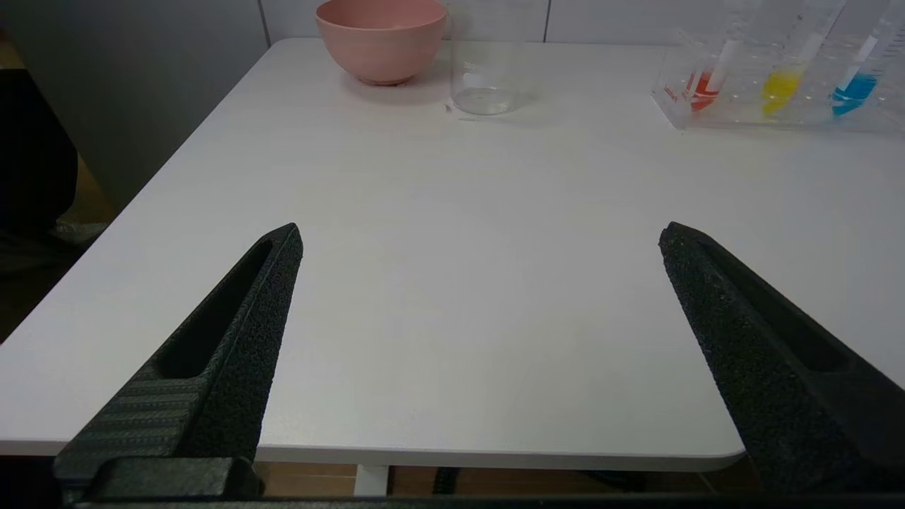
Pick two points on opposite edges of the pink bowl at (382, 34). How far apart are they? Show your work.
Physical span ~ 12.6 cm
Edges: (324, 42), (440, 42)
Apparent span = 440 - 324 = 116 px
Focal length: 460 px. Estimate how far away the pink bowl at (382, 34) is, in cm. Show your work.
Depth = focal length * physical span / apparent span = 460 * 12.6 / 116 = 50.0 cm
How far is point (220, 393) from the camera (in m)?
0.07
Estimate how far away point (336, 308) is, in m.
0.29
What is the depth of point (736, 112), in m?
0.46
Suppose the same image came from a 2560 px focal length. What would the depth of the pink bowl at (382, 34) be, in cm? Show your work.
Depth = focal length * physical span / apparent span = 2560 * 12.6 / 116 = 278.1 cm
